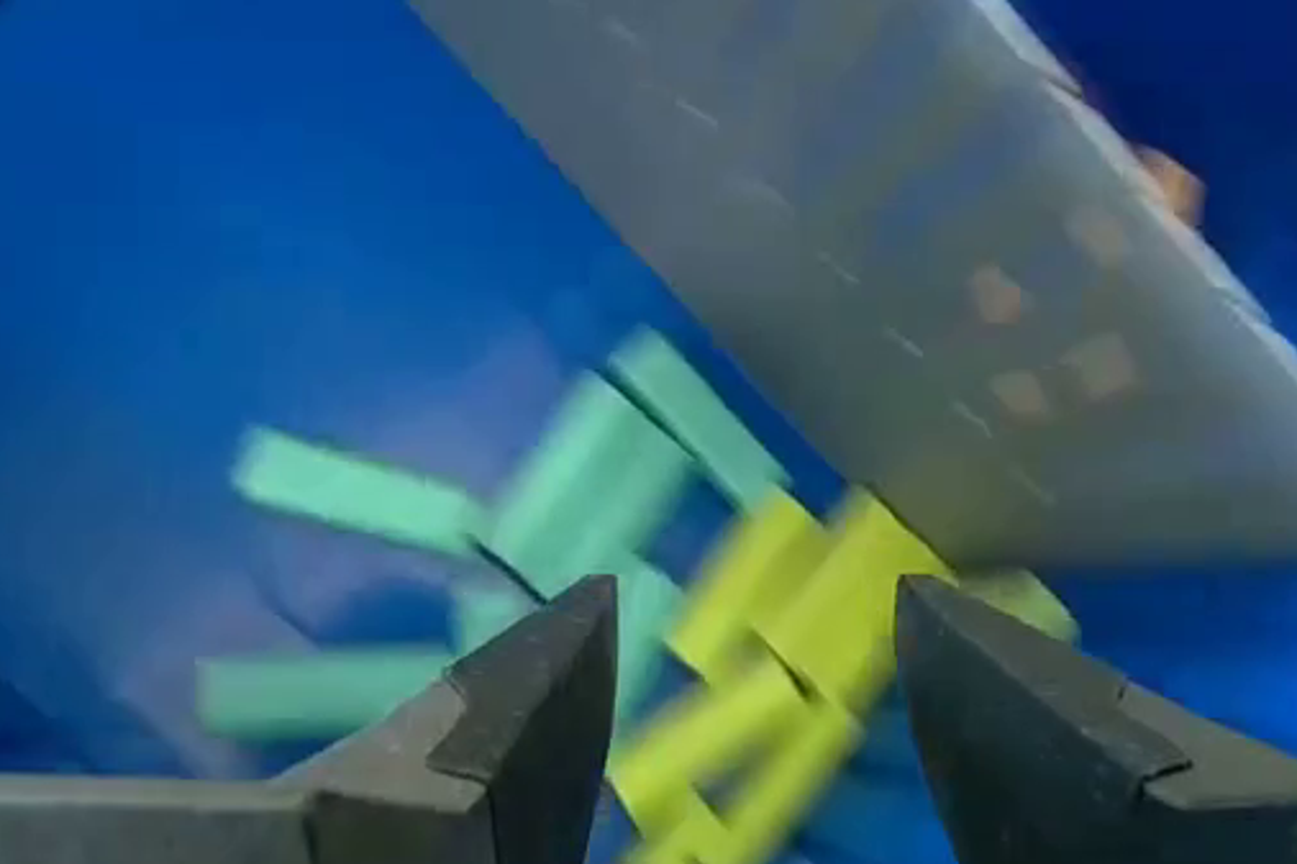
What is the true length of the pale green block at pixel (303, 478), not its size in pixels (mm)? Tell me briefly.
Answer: Judging from the image, the pale green block at pixel (303, 478) is about 77 millimeters long.
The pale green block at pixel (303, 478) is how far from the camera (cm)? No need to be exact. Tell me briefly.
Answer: The range from the camera to the pale green block at pixel (303, 478) is 27 centimeters.
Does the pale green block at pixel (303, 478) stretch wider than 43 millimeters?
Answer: no
